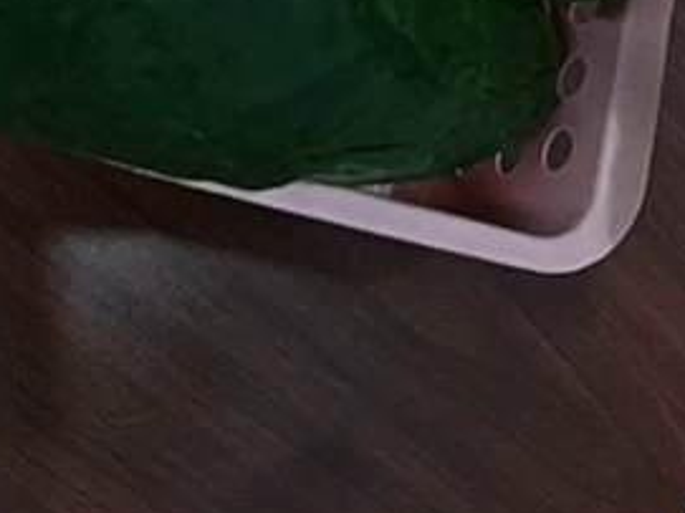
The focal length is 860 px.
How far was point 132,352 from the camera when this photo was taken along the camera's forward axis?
197mm

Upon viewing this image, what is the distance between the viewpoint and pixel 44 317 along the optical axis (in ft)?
0.621

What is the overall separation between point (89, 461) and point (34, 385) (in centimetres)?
2.2

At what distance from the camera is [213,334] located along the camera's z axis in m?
0.204

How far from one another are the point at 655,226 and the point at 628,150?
0.115 meters

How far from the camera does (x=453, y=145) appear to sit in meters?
0.125

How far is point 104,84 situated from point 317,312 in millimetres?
144

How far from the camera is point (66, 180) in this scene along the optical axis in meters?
0.190

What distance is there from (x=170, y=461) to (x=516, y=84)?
12.4 cm

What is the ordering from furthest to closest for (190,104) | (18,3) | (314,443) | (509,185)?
(314,443) > (509,185) > (190,104) > (18,3)

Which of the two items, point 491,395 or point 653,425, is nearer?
point 491,395

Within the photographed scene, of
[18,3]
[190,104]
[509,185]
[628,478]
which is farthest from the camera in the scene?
[628,478]

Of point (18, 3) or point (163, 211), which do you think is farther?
point (163, 211)

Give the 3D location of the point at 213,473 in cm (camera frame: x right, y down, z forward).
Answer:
(-3.2, 5.4, 20.5)

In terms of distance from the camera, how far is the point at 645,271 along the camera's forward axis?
250 mm

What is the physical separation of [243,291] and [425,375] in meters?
0.054

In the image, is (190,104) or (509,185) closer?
(190,104)

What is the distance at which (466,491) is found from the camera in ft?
0.757

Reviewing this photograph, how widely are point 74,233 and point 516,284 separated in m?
0.118

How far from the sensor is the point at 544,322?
237 mm

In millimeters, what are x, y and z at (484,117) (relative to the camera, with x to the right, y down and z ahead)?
(21, -21, 126)

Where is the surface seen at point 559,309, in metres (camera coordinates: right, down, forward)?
(0.061, 0.016, 0.239)

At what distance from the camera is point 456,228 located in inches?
5.18
